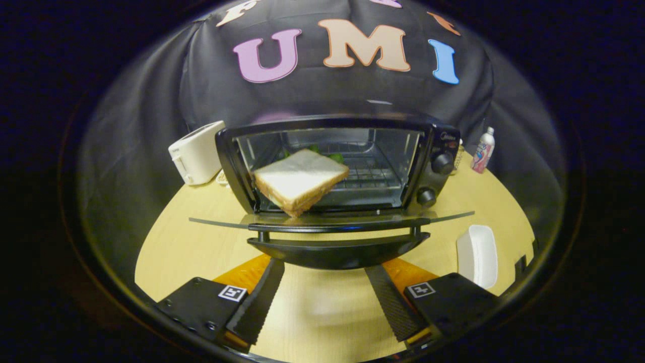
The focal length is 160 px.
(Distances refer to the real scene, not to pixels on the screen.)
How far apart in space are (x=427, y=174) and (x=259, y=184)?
254 millimetres

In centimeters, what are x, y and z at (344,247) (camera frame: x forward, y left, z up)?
(9.1, -1.1, -4.0)

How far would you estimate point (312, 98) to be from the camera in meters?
0.544

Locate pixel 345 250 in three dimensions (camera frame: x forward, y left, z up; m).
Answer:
(0.091, -0.011, -0.043)

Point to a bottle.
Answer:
(482,149)

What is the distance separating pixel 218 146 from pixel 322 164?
15.6 cm

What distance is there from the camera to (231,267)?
210 millimetres

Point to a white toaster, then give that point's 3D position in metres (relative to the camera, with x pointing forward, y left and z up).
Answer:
(196, 152), at (0.334, 0.349, 0.109)

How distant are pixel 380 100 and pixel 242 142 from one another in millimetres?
572

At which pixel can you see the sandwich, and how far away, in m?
(301, 180), 0.221 m

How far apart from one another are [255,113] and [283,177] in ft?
1.751

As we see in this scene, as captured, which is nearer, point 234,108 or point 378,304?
point 378,304

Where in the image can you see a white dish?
(477, 255)

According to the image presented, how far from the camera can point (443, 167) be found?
187mm

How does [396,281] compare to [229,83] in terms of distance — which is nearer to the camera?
[396,281]

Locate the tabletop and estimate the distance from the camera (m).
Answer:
[191, 237], 0.249 m

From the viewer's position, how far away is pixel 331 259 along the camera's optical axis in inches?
3.70

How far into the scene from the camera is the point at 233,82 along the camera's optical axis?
0.462m

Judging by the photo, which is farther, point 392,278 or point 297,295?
point 297,295

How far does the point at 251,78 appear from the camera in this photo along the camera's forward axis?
0.462 m

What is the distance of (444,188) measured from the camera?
0.344m

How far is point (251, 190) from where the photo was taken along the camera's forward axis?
0.814ft
